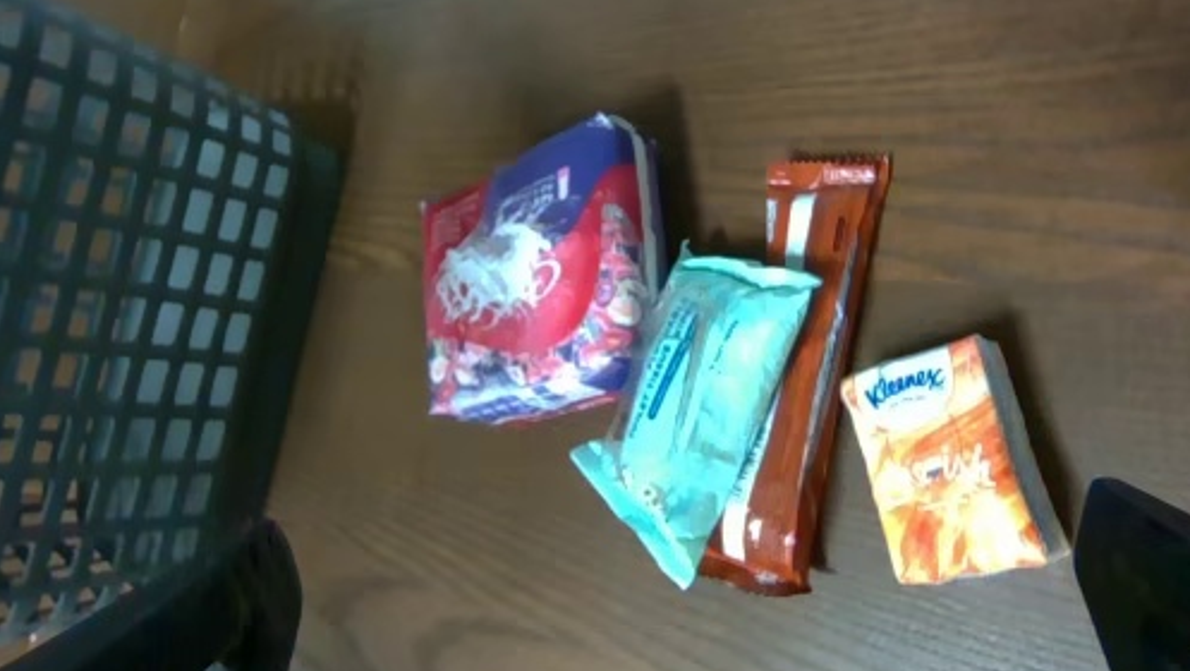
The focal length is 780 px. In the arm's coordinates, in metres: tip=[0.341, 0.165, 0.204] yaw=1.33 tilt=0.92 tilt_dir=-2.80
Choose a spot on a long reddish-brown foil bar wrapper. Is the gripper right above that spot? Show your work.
Long reddish-brown foil bar wrapper: at (822, 192)
Going straight down, the gripper lands at: (1018, 545)
Gap right in the picture ≈ -0.061 m
Gap up in the picture ≈ 0.135 m
Picture right, in the arm's axes = (cos(yaw), sin(yaw)) = (cos(1.33), sin(1.33)) = (0.238, 0.971)
Picture up, in the arm's axes = (-sin(yaw), cos(yaw)) = (-0.971, 0.238)
Move = gap right * picture right + gap up * picture up = -0.061 * (0.238, 0.971) + 0.135 * (-0.971, 0.238) = (-0.146, -0.027) m
Goal = tip + move = (0.341, 0.165) + (-0.146, -0.027) = (0.195, 0.138) m
Length of the move = sqrt((-0.146)^2 + (-0.027)^2) = 0.148 m
Lined up (within 0.02 m)? 0.148 >= 0.02, so no
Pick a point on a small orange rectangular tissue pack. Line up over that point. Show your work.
Small orange rectangular tissue pack: at (966, 509)
Going straight down, the gripper lands at: (1018, 545)
Gap right in the picture ≈ -0.015 m
Gap up in the picture ≈ 0.011 m
Picture right, in the arm's axes = (cos(yaw), sin(yaw)) = (cos(1.33), sin(1.33)) = (0.238, 0.971)
Picture up, in the arm's axes = (-sin(yaw), cos(yaw)) = (-0.971, 0.238)
Move = gap right * picture right + gap up * picture up = -0.015 * (0.238, 0.971) + 0.011 * (-0.971, 0.238) = (-0.014, -0.012) m
Goal = tip + move = (0.341, 0.165) + (-0.014, -0.012) = (0.327, 0.153) m
Length of the move = sqrt((-0.014)^2 + (-0.012)^2) = 0.018 m
Lined up to begin with (within 0.02 m)? 0.018 < 0.02, so yes
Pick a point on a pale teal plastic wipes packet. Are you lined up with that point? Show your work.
Pale teal plastic wipes packet: at (726, 317)
Going straight down, the gripper lands at: (1018, 545)
Gap right in the picture ≈ -0.091 m
Gap up in the picture ≈ 0.082 m
Picture right, in the arm's axes = (cos(yaw), sin(yaw)) = (cos(1.33), sin(1.33)) = (0.238, 0.971)
Picture up, in the arm's axes = (-sin(yaw), cos(yaw)) = (-0.971, 0.238)
Move = gap right * picture right + gap up * picture up = -0.091 * (0.238, 0.971) + 0.082 * (-0.971, 0.238) = (-0.101, -0.069) m
Goal = tip + move = (0.341, 0.165) + (-0.101, -0.069) = (0.240, 0.096) m
Length of the move = sqrt((-0.101)^2 + (-0.069)^2) = 0.122 m
Lined up (within 0.02 m)? 0.122 >= 0.02, so no
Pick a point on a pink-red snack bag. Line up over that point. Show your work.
Pink-red snack bag: at (544, 250)
Going straight down, the gripper lands at: (1018, 545)
Gap right in the picture ≈ -0.172 m
Gap up in the picture ≈ 0.121 m
Picture right, in the arm's axes = (cos(yaw), sin(yaw)) = (cos(1.33), sin(1.33)) = (0.238, 0.971)
Picture up, in the arm's axes = (-sin(yaw), cos(yaw)) = (-0.971, 0.238)
Move = gap right * picture right + gap up * picture up = -0.172 * (0.238, 0.971) + 0.121 * (-0.971, 0.238) = (-0.158, -0.138) m
Goal = tip + move = (0.341, 0.165) + (-0.158, -0.138) = (0.183, 0.027) m
Length of the move = sqrt((-0.158)^2 + (-0.138)^2) = 0.210 m
Lined up to begin with (within 0.02 m)? 0.210 >= 0.02, so no
